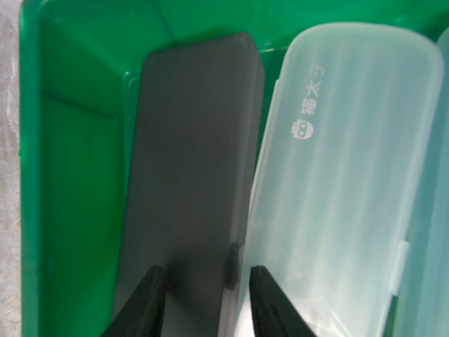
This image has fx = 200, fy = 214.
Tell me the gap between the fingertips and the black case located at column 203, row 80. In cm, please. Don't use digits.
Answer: nine centimetres
